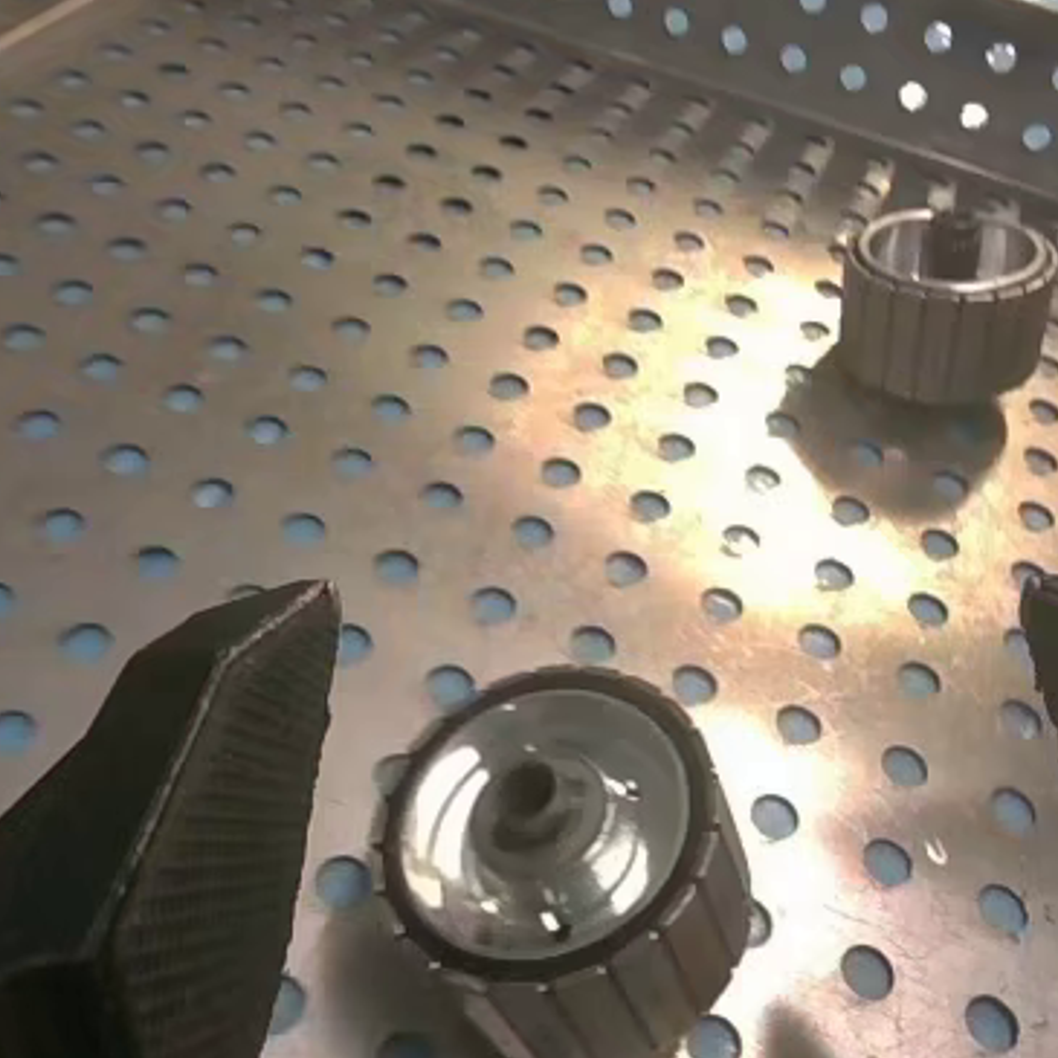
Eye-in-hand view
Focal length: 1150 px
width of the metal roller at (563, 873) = 3.3 centimetres
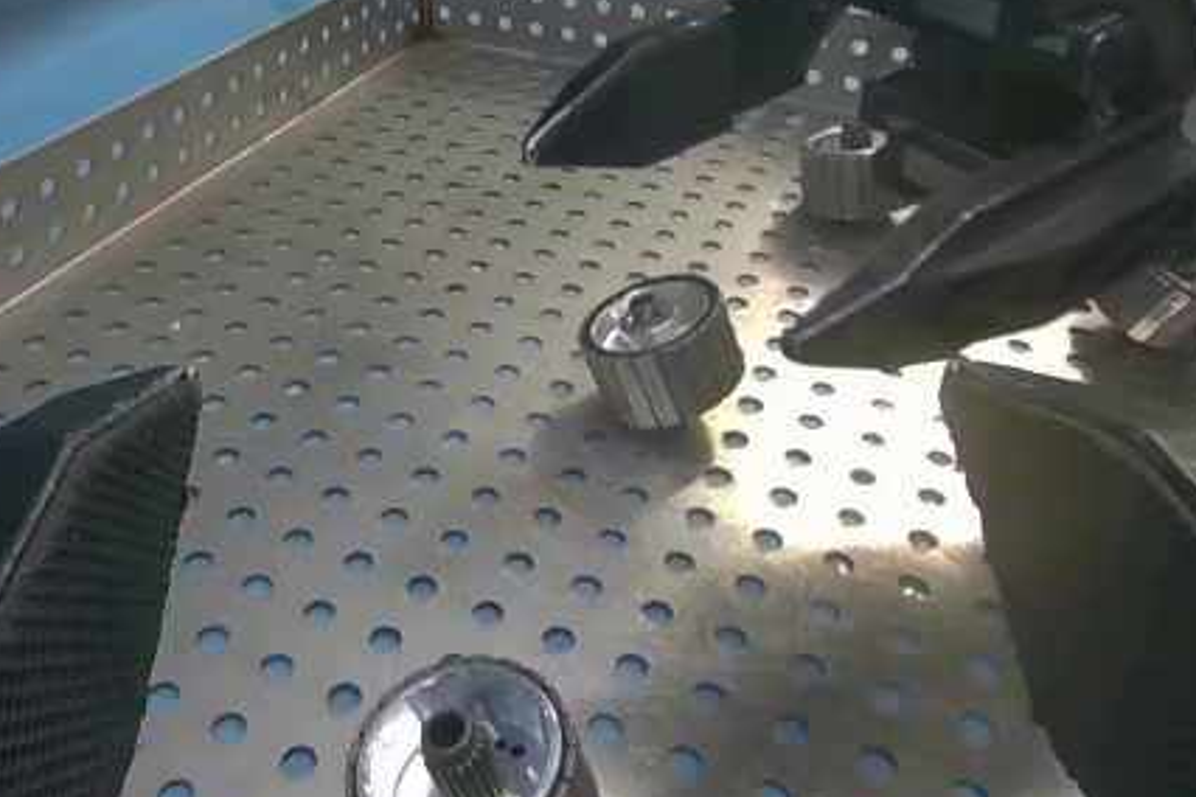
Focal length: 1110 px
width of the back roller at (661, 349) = 3.4 centimetres
